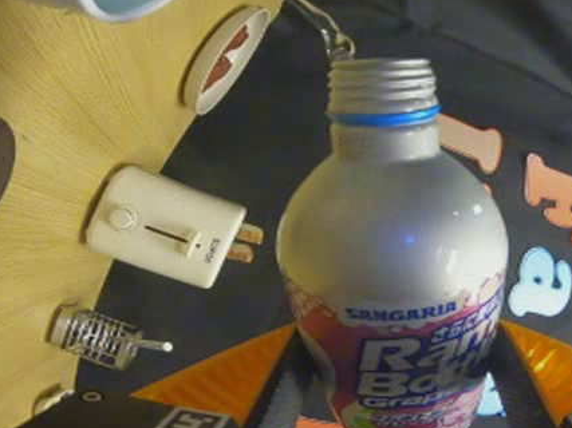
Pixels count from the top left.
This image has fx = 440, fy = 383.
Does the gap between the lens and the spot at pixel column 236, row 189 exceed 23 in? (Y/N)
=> Y
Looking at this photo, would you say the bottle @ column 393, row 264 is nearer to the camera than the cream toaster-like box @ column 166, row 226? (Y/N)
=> Y
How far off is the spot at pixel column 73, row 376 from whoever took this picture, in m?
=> 0.741 m
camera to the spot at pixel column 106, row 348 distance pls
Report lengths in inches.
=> 22.7 in
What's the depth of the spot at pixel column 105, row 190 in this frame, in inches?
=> 19.9 in
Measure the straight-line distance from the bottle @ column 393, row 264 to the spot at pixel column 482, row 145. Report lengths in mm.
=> 988 mm
